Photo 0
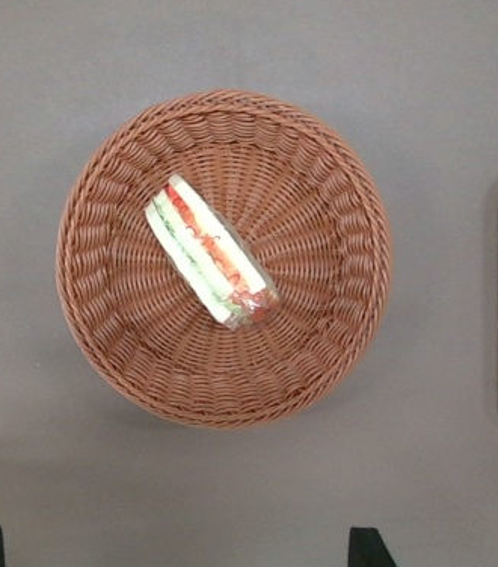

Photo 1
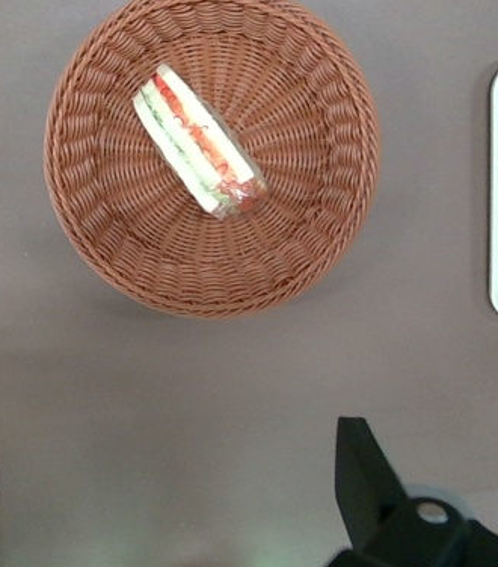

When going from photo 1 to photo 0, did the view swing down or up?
Up

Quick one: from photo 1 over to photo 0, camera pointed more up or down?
Up

